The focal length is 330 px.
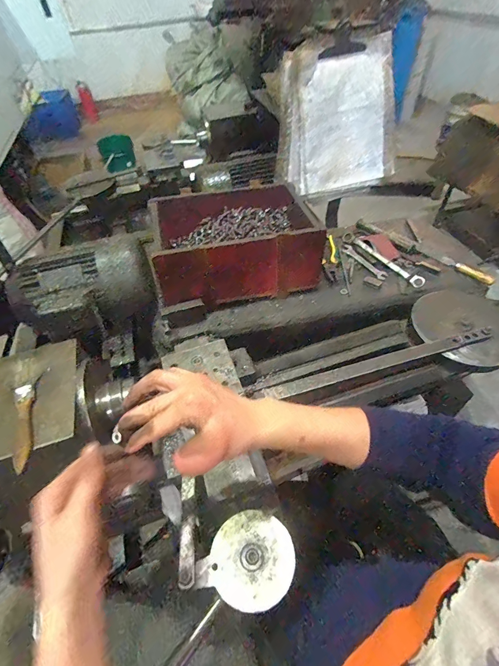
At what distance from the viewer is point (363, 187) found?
0.92 metres

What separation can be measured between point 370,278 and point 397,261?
0.302ft

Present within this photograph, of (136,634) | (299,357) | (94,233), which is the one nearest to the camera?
(136,634)

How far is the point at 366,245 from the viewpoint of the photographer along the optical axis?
2.846 feet

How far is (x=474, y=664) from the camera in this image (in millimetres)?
186

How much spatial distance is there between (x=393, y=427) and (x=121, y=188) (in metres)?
1.22

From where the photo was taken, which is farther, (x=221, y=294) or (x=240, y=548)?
(x=221, y=294)

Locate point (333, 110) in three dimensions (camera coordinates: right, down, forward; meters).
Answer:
(0.204, -0.536, 0.798)

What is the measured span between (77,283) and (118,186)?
0.74 metres

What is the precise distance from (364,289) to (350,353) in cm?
20.3

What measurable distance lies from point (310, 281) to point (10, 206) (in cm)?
201.8

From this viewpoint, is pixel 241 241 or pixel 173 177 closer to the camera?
pixel 241 241

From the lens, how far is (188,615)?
0.37 meters

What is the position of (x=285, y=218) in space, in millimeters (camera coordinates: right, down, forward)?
(91, -285, 827)

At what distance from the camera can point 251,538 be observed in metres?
0.41

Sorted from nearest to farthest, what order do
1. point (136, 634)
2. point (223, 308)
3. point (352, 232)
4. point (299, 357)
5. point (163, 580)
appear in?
point (136, 634) < point (163, 580) < point (299, 357) < point (223, 308) < point (352, 232)

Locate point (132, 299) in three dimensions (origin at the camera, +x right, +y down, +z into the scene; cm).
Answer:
(-25.5, -7.3, 71.9)

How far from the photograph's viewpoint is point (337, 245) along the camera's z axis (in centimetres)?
89.8

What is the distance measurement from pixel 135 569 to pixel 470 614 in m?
0.32

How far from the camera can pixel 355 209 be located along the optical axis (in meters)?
1.82

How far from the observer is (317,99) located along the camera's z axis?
2.571 feet

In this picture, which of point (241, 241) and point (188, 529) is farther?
point (241, 241)

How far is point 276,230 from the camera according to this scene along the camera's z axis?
78.2 centimetres
